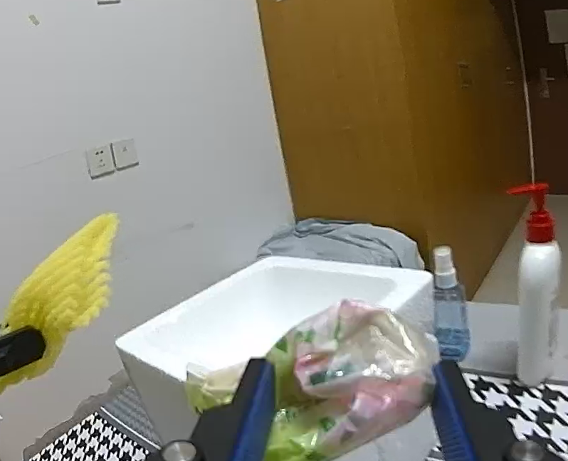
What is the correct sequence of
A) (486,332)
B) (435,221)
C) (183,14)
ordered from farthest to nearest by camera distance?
1. (435,221)
2. (183,14)
3. (486,332)

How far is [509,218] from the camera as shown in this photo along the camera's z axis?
2640 millimetres

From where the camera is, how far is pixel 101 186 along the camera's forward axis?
1.208m

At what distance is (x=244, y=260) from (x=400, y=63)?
35.88 inches

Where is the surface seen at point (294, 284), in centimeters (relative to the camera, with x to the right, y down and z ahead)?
(0.9, 4.8, 38.6)

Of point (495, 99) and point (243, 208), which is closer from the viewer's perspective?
point (243, 208)

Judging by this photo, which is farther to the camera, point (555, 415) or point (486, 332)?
point (486, 332)

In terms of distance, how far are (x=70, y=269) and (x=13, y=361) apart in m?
0.062

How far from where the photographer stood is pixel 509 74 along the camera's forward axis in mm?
2710

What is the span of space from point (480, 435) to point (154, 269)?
4.465 ft

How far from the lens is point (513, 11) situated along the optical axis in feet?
9.801

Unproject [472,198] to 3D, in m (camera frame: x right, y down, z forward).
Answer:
(0.916, -0.164, 1.988)

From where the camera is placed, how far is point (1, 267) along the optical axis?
3.207 ft

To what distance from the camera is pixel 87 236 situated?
20.4 centimetres

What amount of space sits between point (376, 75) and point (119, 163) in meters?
0.902

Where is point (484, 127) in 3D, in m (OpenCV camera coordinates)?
(1.061, -0.572, 2.131)

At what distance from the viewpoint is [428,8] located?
1533mm

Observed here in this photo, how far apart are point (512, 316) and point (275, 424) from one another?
0.485 m

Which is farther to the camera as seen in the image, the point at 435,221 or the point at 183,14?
the point at 435,221

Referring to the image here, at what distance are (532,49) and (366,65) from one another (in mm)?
2601

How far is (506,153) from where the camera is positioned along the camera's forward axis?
257.7cm

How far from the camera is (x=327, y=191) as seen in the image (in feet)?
5.712

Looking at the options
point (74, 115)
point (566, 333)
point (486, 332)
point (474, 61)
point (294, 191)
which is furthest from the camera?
point (474, 61)
